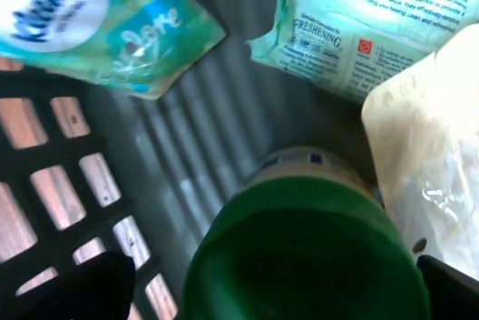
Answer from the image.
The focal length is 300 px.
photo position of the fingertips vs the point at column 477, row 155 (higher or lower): lower
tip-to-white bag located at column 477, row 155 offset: right: 7.2cm; up: 3.1cm; forward: 2.1cm
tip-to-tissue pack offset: left: 5.7cm; up: 6.9cm; forward: 3.7cm
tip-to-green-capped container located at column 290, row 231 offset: right: 0.6cm; up: 2.7cm; back: 1.4cm
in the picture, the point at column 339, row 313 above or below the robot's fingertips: below
